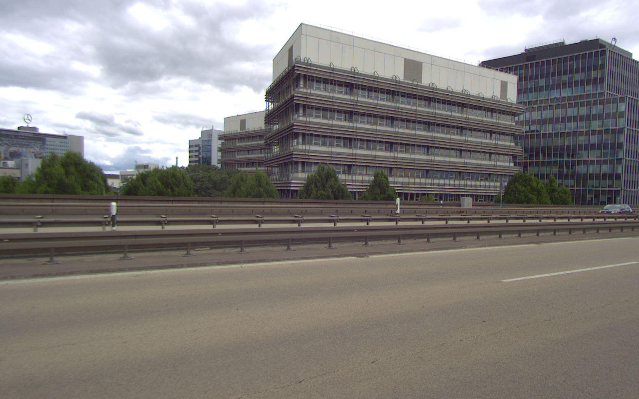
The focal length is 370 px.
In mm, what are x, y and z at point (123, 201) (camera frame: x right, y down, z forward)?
(-10879, 113, 20851)

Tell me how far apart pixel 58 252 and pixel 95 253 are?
0.79 metres

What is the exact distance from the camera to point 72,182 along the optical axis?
27003 millimetres

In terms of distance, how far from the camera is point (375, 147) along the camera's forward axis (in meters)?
64.6

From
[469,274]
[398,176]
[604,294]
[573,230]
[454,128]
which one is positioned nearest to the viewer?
[604,294]

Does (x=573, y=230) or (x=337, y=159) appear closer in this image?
(x=573, y=230)

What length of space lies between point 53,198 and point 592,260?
24.1 metres

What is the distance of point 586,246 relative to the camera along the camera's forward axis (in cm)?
1255

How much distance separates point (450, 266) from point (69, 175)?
28.1m

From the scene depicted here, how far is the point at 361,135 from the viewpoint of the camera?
2430 inches

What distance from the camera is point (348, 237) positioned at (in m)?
12.0

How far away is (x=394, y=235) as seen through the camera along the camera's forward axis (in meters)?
13.0

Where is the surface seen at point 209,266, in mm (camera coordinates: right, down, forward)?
(-2317, 1347, 7827)

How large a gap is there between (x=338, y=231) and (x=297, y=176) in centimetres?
4649

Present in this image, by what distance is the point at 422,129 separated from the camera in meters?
68.9

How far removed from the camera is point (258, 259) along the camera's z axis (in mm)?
8679

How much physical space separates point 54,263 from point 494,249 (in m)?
11.3

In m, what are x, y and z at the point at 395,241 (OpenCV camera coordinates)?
(2.48, 1.31, 12.04)

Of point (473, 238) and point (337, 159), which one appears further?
point (337, 159)

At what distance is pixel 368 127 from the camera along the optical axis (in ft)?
205

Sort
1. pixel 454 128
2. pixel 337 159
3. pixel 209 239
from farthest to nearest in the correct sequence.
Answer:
1. pixel 454 128
2. pixel 337 159
3. pixel 209 239

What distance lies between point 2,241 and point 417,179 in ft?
219
